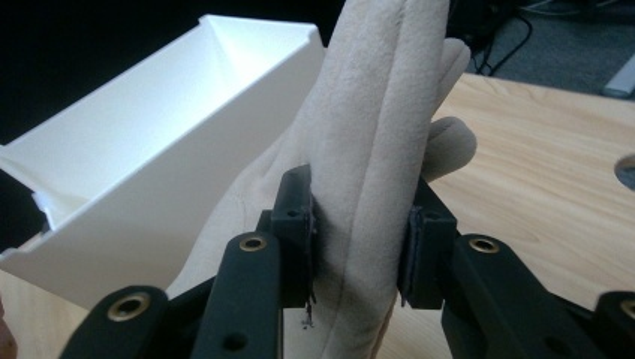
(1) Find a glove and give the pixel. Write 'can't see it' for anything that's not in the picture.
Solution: (382, 105)
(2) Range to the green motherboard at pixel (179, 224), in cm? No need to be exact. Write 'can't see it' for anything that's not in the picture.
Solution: can't see it
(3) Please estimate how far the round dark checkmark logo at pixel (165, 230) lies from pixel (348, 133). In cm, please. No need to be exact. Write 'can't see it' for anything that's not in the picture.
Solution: can't see it
